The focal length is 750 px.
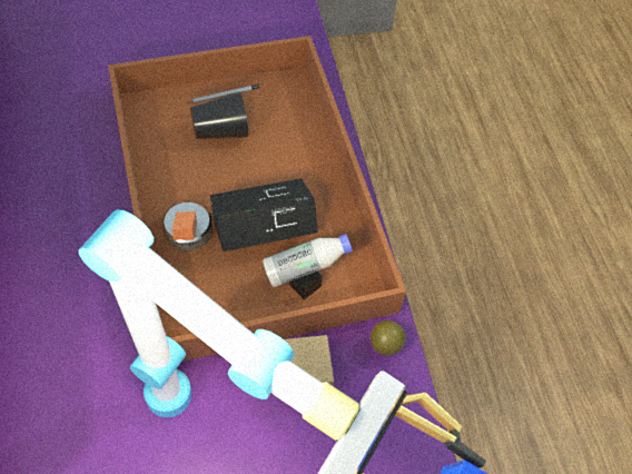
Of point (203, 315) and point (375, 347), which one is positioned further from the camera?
point (375, 347)

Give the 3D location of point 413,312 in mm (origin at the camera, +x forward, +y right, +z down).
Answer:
(1977, 256, 198)

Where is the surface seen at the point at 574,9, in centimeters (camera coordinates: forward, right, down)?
(265.9, 91.7, -80.7)

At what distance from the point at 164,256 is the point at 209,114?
28.0cm

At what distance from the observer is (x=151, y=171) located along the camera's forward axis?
1.40 meters

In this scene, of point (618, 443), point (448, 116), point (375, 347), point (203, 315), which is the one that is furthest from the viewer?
point (448, 116)

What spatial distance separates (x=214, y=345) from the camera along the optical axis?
0.83 metres

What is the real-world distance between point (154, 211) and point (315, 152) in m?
0.33

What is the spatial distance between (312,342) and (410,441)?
0.21 meters

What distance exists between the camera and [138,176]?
1394 mm

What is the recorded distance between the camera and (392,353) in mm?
1199

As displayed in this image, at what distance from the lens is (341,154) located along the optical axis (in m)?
1.42

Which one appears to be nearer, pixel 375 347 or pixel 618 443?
pixel 375 347

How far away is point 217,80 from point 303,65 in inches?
7.12

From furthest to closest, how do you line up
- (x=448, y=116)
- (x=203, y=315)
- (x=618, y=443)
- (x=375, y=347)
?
1. (x=448, y=116)
2. (x=618, y=443)
3. (x=375, y=347)
4. (x=203, y=315)

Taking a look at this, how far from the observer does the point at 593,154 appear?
7.556ft

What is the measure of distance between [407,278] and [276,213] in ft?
2.79

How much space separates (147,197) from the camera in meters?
1.37

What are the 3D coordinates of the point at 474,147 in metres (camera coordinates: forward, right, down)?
(2.292, 0.484, -0.273)

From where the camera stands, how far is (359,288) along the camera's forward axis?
1.29 meters

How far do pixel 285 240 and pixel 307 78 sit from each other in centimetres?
39.8

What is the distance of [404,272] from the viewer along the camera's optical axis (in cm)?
204.1
